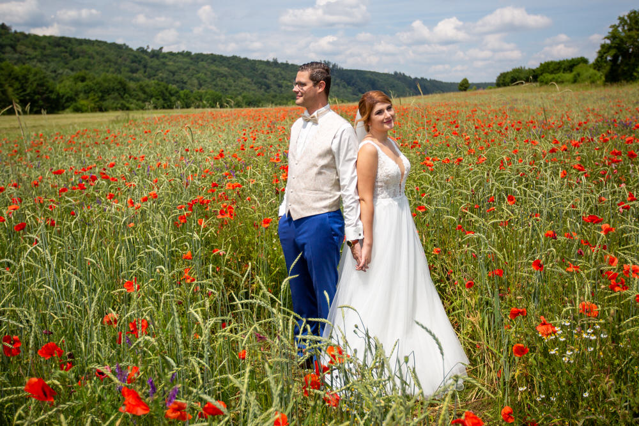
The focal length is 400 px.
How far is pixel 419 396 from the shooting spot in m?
1.35

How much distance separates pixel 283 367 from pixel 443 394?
110cm

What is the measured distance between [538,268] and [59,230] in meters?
3.73

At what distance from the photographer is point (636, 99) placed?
13.0 m

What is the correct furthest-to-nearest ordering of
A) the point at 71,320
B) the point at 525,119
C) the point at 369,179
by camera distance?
the point at 525,119 > the point at 369,179 > the point at 71,320

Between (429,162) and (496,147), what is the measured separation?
1.95 m

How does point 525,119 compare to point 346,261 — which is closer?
point 346,261

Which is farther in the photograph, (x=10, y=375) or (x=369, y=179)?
(x=369, y=179)

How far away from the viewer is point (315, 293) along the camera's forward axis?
2.81 metres

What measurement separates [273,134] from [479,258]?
5.98 metres

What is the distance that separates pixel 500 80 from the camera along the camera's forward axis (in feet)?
187

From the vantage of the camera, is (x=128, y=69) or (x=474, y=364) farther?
(x=128, y=69)

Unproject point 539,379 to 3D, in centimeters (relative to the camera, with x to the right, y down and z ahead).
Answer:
(95, 72, 174)

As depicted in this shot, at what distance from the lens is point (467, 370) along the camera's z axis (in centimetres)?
237

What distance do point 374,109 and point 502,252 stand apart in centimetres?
136

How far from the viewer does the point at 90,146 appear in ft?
27.7

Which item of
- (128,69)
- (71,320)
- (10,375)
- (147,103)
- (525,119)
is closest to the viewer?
(10,375)

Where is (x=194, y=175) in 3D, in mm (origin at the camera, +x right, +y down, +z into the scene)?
(-1346, -399, 4336)

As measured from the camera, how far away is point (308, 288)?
2.77 metres

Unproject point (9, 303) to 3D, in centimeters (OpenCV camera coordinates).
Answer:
(-162, 48, 211)

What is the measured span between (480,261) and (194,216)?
215 centimetres

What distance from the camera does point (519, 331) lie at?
6.75 feet

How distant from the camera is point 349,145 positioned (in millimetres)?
2402
